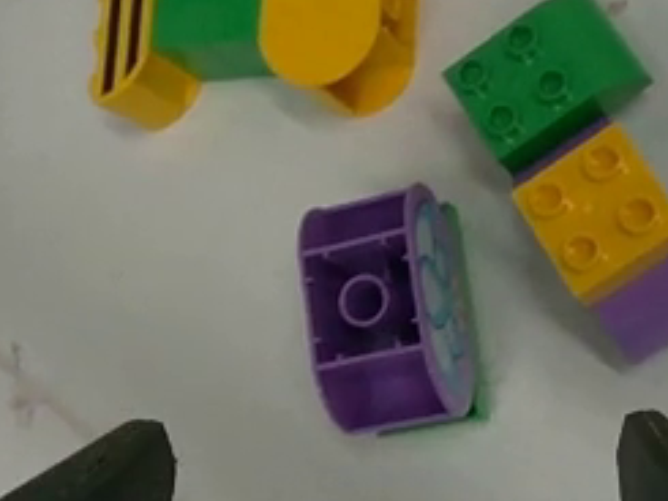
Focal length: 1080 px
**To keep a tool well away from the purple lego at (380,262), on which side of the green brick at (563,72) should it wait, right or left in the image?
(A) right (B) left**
A

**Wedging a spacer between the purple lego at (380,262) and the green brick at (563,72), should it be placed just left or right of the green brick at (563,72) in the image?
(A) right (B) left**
B

